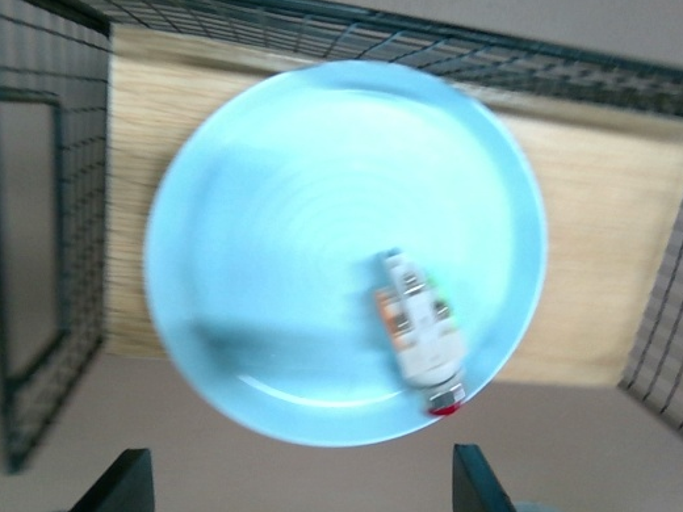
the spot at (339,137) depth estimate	227 mm
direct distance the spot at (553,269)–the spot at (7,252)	384 mm
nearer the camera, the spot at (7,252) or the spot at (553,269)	the spot at (553,269)
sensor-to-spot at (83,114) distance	364 mm
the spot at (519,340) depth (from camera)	253 mm
